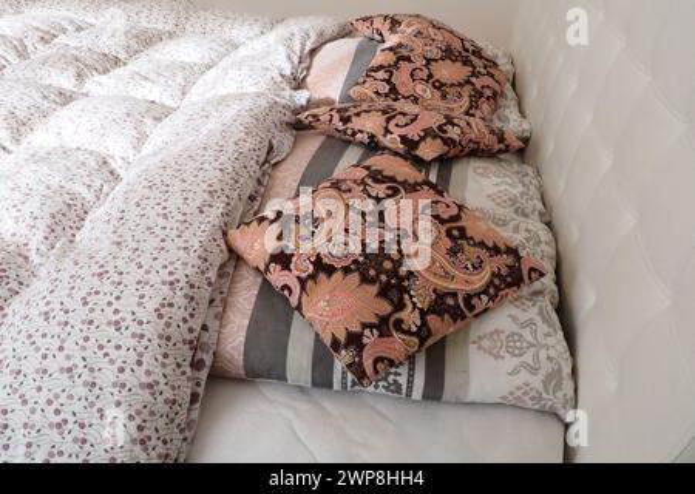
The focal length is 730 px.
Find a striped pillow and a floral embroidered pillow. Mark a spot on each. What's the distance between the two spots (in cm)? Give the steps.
Striped pillow: at (454, 360), depth ≈ 119.5 cm
Floral embroidered pillow: at (379, 266), depth ≈ 118.8 cm
Difference in the image plane ≈ 19.8 cm
Depth difference = 119.5 − 118.8 = 0.7 cm
Straight-line distance = √(difference in the image plane² + depth difference²) = √(19.8² + 0.7²) = 19.8 cm
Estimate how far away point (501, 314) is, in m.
1.229
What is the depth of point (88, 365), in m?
1.079
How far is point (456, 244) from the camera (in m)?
1.240
